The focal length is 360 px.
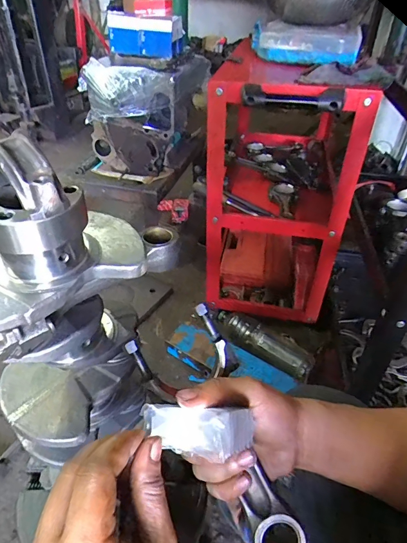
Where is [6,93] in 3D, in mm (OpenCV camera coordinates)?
(-1184, -1068, 2185)

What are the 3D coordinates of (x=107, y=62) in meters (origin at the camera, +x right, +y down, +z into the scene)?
(-0.306, -0.664, 1.157)

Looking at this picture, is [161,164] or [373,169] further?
[373,169]

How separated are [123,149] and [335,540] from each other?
1.16 meters

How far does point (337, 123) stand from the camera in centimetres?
169.0

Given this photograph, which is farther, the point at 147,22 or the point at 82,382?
the point at 147,22

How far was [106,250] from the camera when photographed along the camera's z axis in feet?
1.05

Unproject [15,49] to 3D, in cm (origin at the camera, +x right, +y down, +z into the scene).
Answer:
(-104.9, -123.7, 203.6)

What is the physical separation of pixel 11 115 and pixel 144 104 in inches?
60.51

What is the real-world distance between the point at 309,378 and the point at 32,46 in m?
2.20

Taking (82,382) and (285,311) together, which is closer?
(82,382)

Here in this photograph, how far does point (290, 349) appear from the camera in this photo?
3.327 feet

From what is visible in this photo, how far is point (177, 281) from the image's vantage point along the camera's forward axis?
1.32 meters

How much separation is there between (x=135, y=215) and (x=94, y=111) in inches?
13.58

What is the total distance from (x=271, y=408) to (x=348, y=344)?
2.815ft

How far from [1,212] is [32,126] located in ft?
6.92

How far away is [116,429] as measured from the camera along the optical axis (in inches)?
18.31

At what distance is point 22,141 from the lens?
245 mm

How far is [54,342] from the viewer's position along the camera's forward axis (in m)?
0.30

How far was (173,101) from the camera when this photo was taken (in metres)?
1.08

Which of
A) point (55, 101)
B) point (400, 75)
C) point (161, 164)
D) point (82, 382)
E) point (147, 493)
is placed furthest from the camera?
point (55, 101)

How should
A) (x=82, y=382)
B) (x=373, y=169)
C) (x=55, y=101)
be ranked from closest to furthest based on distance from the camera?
1. (x=82, y=382)
2. (x=373, y=169)
3. (x=55, y=101)

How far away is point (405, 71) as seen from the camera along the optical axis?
2.963 ft
